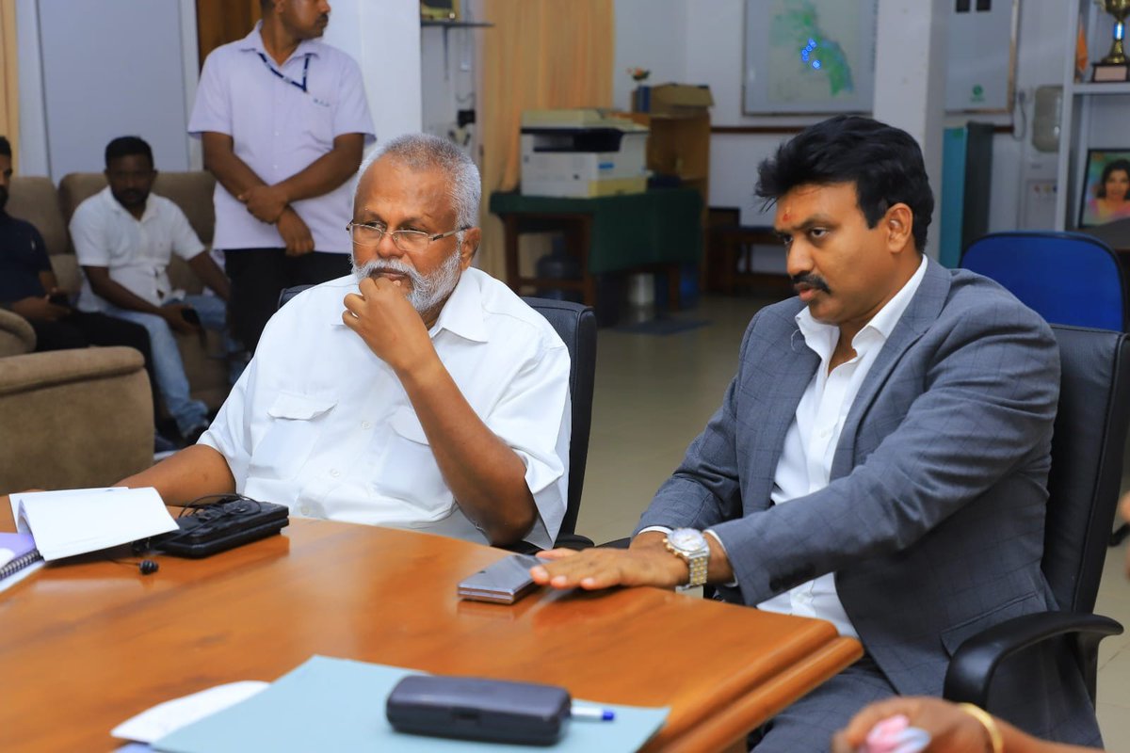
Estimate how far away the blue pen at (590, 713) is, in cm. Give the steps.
Edge pixels: (570, 710), (616, 715)
Actual span parallel to the image plane ≈ 3.7 cm
Span in the image = √((616 − 570)² + (715 − 710)²) = 46 px
Focal length ≈ 1280 px
Distance from the camera = focal length × actual span ÷ span in the image = 1280 × 3.7 ÷ 46 = 103.0 cm
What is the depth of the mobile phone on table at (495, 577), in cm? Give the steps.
Edge pixels: (461, 599), (538, 558)
Actual span parallel to the image plane ≈ 9.2 cm
Span in the image = √((538 − 461)² + (599 − 558)²) = 87 px
Distance from the camera = focal length × actual span ÷ span in the image = 1280 × 9.2 ÷ 87 = 135.4 cm
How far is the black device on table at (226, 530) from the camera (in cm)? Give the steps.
Edge pixels: (149, 549), (284, 505)
Actual span parallel to the image plane ≈ 17.2 cm
Span in the image = √((284 − 149)² + (549 − 505)²) = 142 px
Distance from the camera = focal length × actual span ÷ span in the image = 1280 × 17.2 ÷ 142 = 155.0 cm
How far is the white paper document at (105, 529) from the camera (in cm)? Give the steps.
Edge pixels: (17, 529), (174, 517)
Actual span parallel to the image plane ≈ 19.0 cm
Span in the image = √((174 − 17)² + (529 − 517)²) = 157 px
Distance from the camera = focal length × actual span ÷ span in the image = 1280 × 19.0 ÷ 157 = 154.9 cm
